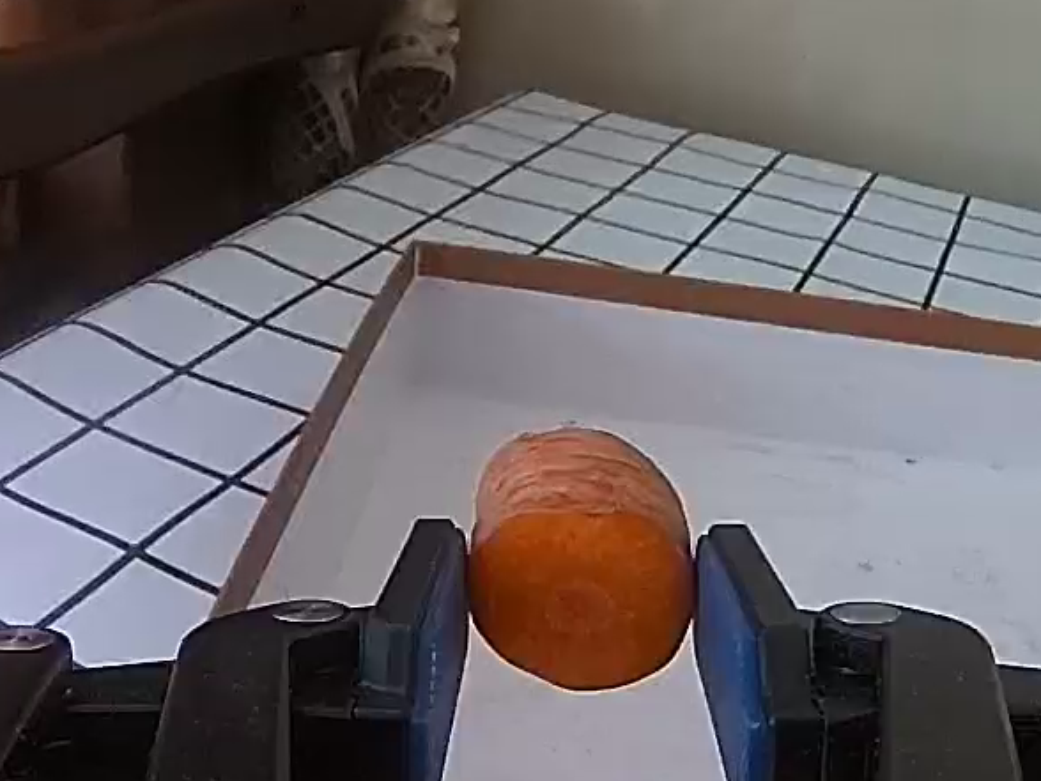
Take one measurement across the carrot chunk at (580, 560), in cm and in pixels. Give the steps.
Real size ≈ 2.2 cm
Edge pixels: (470, 560), (691, 560)
Apparent size = 691 - 470 = 221 px
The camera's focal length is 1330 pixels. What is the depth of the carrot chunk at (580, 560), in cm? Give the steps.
Depth = focal length · real size / apparent size = 1330 · 2.2 / 221 = 13.2 cm
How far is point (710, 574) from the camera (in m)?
0.129
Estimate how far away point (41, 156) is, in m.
0.445
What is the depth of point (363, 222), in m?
0.506
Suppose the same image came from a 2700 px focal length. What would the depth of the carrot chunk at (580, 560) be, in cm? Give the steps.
Depth = focal length · real size / apparent size = 2700 · 2.2 / 221 = 26.9 cm
